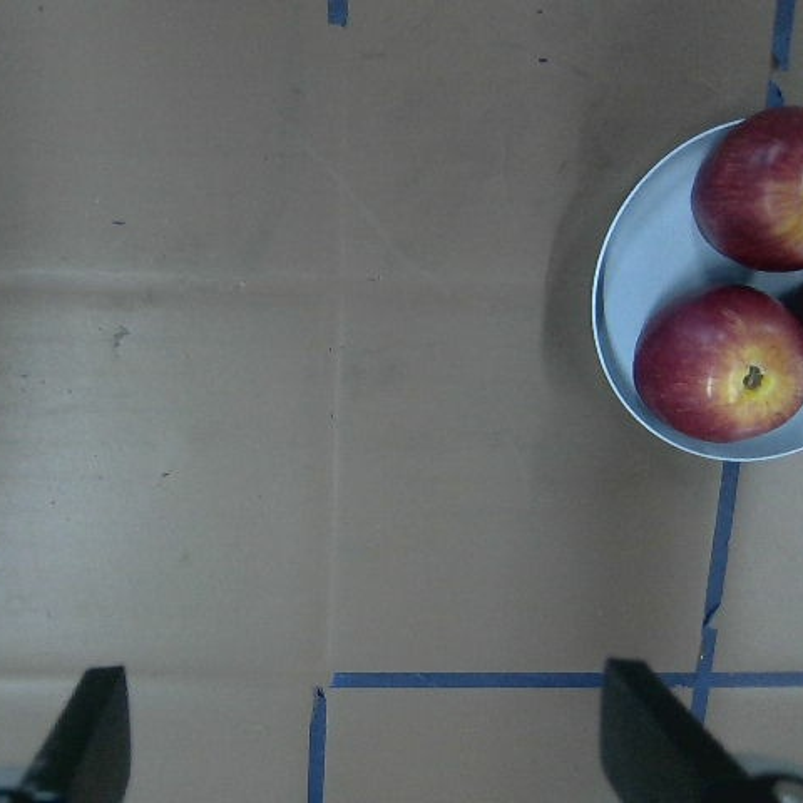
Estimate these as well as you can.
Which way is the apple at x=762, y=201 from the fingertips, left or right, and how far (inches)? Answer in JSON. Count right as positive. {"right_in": 7.9}
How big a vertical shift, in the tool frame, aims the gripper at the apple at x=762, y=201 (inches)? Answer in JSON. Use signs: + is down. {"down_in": -5.2}
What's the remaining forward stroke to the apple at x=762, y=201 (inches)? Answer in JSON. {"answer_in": 8.3}
